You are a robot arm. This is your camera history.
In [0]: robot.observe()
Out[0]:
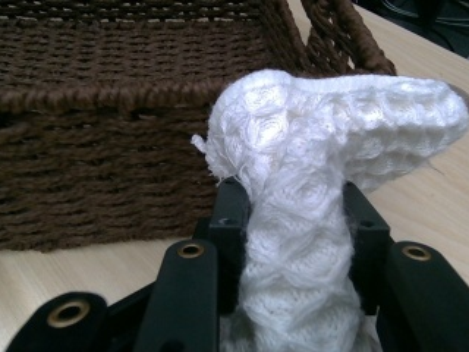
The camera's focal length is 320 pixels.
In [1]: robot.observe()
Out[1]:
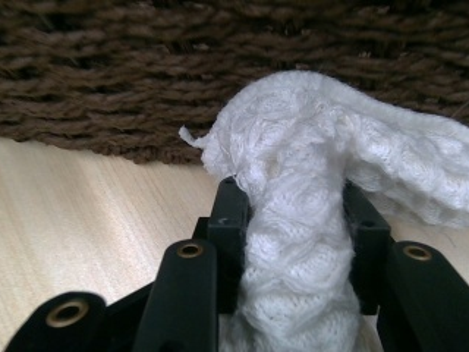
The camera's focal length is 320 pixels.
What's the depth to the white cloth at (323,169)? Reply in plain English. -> I'd say 2.8 inches.
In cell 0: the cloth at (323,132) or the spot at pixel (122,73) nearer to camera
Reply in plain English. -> The cloth at (323,132), I think.
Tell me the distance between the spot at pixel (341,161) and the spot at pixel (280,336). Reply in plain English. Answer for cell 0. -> My estimate is 1.8 inches.
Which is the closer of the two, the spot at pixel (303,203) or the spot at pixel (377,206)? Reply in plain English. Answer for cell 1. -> The spot at pixel (303,203).
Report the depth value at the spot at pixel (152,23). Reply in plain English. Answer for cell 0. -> 14.1 inches, roughly.
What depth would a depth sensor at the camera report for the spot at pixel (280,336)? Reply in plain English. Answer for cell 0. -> Roughly 2.7 inches from the viewpoint.
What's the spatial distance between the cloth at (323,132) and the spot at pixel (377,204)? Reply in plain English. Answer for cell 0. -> About 7.4 inches.
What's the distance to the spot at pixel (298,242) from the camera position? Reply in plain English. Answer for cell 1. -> I'd estimate 2.6 inches.
